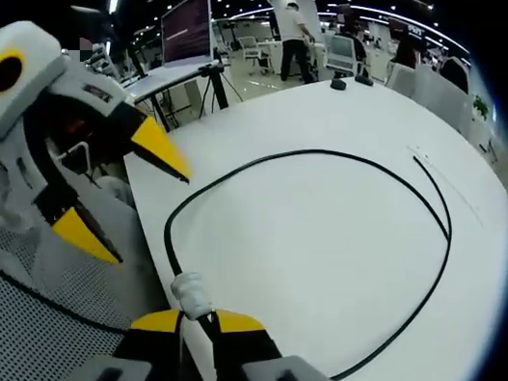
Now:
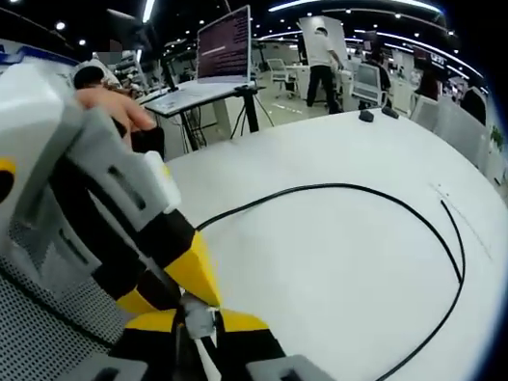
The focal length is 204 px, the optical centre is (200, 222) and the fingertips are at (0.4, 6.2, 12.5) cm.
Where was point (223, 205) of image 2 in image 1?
[197, 183]
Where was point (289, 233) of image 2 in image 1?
[264, 201]
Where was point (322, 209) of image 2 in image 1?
[297, 175]
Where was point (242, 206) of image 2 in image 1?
[215, 181]
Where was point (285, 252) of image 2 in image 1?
[261, 220]
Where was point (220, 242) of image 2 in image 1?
[196, 220]
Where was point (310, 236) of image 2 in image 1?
[286, 202]
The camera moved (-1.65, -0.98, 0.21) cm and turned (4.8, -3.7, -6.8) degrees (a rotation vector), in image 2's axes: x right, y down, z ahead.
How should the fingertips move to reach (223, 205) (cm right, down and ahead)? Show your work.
Match in image 1: (197, 183)
Lens distortion: small
With the camera's turn undone = (197, 183) rotated by (-4.8, 3.7, 6.8) degrees = (214, 201)
Shift in x = 214 − 223 = -9 px, too small to triangulate
Depth ≈ 34.1 cm
Right of the camera = (x − centre x) × depth ÷ focal length = (223 − 200) × 34.1 ÷ 204 = 3.8 cm
Down from the camera = (y − centre y) × depth ÷ focal length = (205 − 222) × 34.1 ÷ 204 = -2.8 cm
From the fingertips = (right, down, depth) − fingertips = (3.8, -2.8, 34.1) − (0.4, 6.2, 12.5) = (3.4, -9.0, 21.6) cm
Would closing now pinch that exact spot? no
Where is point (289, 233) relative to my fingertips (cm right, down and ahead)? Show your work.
Match in image 1: (264, 201)
Lens distortion: too large to triangulate
Depth ≈ 26.4 cm
Right of the camera ≈ 12.3 cm
Down from the camera ≈ 1.6 cm
From the fingertips = (right, down, depth) − fingertips = (12.3, 1.6, 26.4) − (0.4, 6.2, 12.5) = (11.9, -4.6, 13.9) cm
Would closing now pinch that exact spot? no
